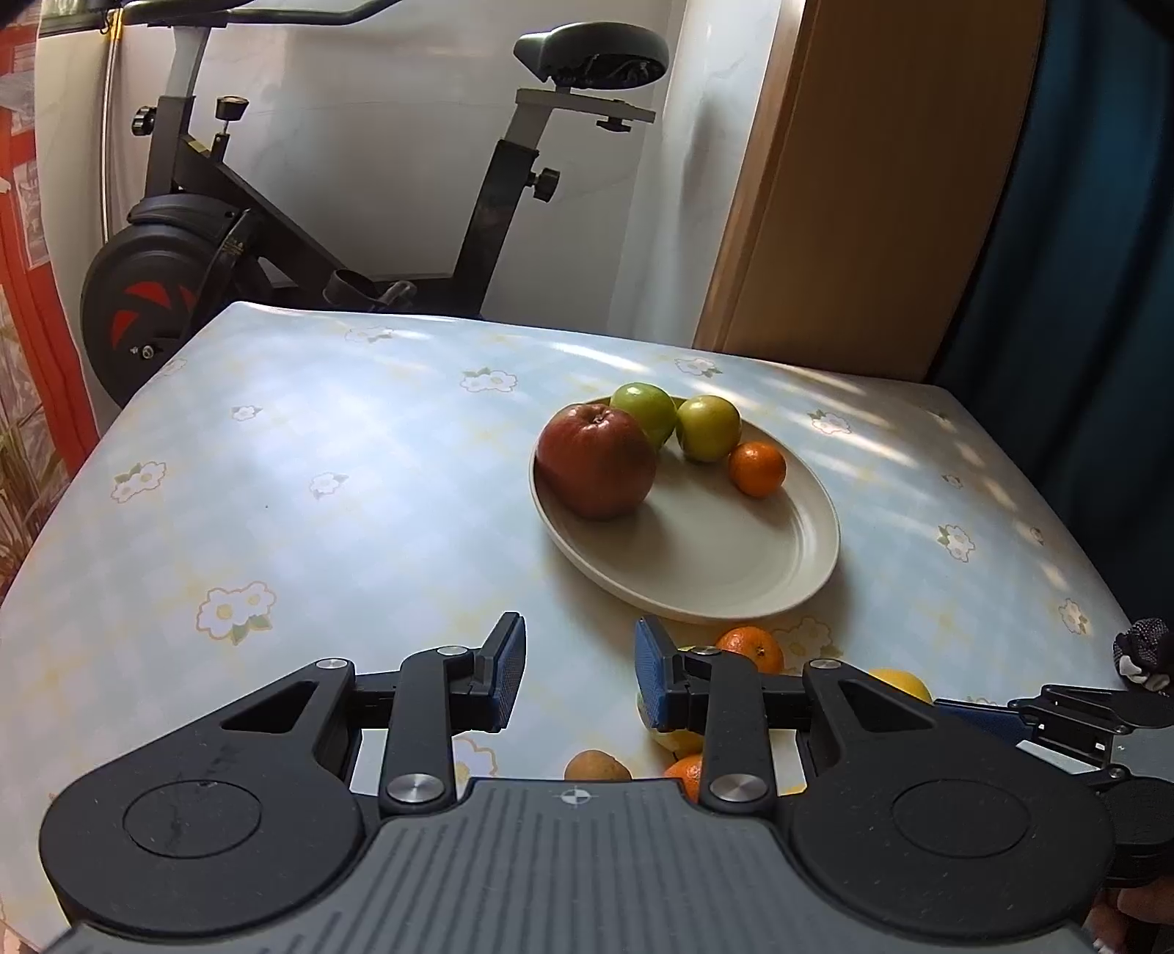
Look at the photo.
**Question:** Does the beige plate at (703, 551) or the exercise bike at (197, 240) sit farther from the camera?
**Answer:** The exercise bike sits farther back.

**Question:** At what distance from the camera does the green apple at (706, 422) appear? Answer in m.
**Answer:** Its depth is about 0.347 meters.

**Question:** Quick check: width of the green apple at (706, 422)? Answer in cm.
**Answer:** My estimate is 4.3 centimeters.

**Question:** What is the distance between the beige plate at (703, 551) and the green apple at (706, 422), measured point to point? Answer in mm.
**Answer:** My estimate is 88 millimeters.

